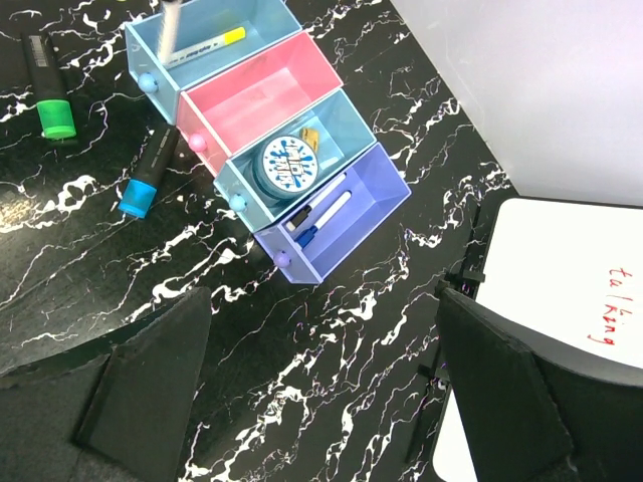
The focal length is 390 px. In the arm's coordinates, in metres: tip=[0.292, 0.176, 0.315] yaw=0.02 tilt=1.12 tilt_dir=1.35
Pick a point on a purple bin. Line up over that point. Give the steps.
Purple bin: pixel (337, 215)
Where the gripper would land: (200, 313)
Error right in the image ~ 0.158 m
Error up in the image ~ 0.123 m
Image right, in the arm's axes = (cos(yaw), sin(yaw)) = (cos(0.02), sin(0.02)) = (1.000, 0.020)
Image up, in the arm's axes = (-sin(yaw), cos(yaw)) = (-0.020, 1.000)
Move = error right * image right + error up * image up = 0.158 * (1.000, 0.020) + 0.123 * (-0.020, 1.000) = (0.156, 0.126) m
New position = tip + move = (0.292, 0.176) + (0.156, 0.126) = (0.448, 0.302) m
Distance to move = sqrt(0.156**2 + 0.126**2) = 0.201 m
Lined up already (within 0.02 m)? 0.201 >= 0.02, so no
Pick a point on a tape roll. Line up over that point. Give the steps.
Tape roll: pixel (289, 166)
Where the gripper would land: (200, 313)
Error right in the image ~ 0.070 m
Error up in the image ~ 0.149 m
Image right, in the arm's axes = (cos(yaw), sin(yaw)) = (cos(0.02), sin(0.02)) = (1.000, 0.020)
Image up, in the arm's axes = (-sin(yaw), cos(yaw)) = (-0.020, 1.000)
Move = error right * image right + error up * image up = 0.070 * (1.000, 0.020) + 0.149 * (-0.020, 1.000) = (0.067, 0.150) m
New position = tip + move = (0.292, 0.176) + (0.067, 0.150) = (0.359, 0.326) m
Distance to move = sqrt(0.067**2 + 0.150**2) = 0.164 m
Lined up already (within 0.02 m)? 0.164 >= 0.02, so no
